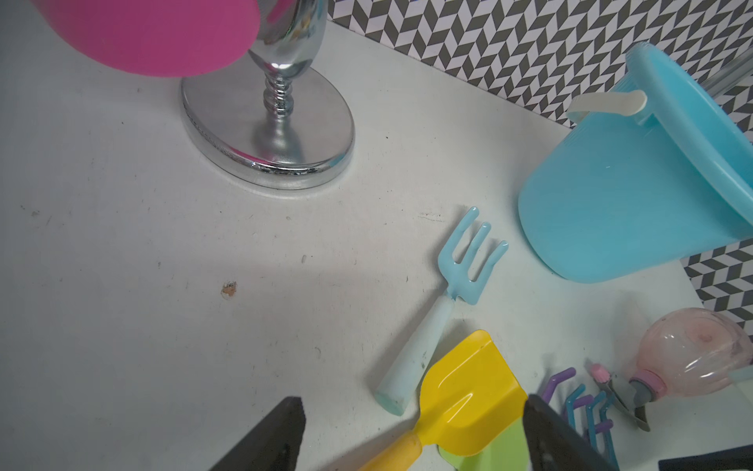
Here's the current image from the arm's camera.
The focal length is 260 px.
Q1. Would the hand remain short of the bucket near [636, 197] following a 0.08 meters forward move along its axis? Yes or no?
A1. Yes.

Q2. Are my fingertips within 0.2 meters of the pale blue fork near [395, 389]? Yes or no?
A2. Yes.

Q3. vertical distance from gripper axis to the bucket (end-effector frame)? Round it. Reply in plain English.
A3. Nudge it 0.02 meters up.

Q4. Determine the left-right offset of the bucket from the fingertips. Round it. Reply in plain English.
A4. 0.22 meters right to line up with the bucket.

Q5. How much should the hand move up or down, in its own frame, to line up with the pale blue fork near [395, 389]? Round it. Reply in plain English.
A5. You'd move 0.09 meters down.

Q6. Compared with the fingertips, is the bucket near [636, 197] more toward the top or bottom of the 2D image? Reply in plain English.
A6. The bucket near [636, 197] is nearer the top of the 2D image than the fingertips.

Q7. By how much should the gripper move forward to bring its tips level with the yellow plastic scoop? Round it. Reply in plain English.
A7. About 0.08 meters.

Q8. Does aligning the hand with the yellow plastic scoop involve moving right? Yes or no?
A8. Yes.

